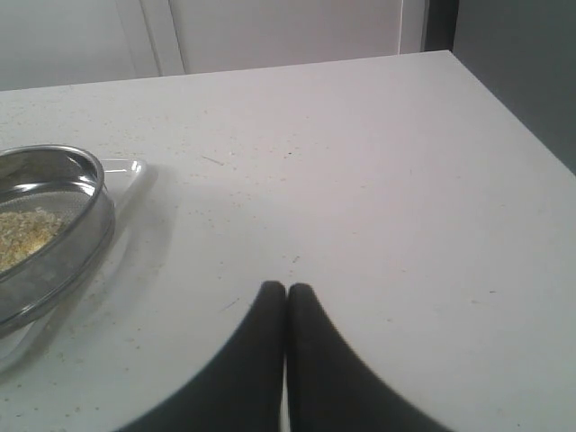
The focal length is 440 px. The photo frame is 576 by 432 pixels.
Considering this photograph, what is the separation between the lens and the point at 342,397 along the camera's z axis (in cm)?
6.7

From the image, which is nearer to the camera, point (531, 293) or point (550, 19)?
point (531, 293)

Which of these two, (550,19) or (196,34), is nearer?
(550,19)

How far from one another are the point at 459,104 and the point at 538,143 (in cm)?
11.2

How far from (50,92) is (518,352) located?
699 millimetres

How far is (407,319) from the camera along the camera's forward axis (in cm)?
29.8

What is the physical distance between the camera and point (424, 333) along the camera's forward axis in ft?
0.945

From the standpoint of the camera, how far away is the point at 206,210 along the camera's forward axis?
0.411 m

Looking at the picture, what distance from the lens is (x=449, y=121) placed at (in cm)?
51.0

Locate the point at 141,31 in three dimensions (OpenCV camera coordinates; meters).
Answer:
(-0.267, -0.307, 0.824)

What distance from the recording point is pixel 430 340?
283mm

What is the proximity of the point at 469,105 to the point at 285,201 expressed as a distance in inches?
10.99

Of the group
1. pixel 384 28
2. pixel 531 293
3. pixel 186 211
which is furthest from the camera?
pixel 384 28

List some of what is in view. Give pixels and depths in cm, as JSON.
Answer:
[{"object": "white tray", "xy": [126, 175], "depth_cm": 46.7}, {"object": "sieve", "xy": [63, 262], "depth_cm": 31.0}]

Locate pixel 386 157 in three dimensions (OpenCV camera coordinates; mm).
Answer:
(103, -42, 460)

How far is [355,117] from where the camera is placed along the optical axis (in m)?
0.538

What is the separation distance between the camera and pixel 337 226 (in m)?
0.378

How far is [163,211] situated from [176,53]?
53.7 centimetres
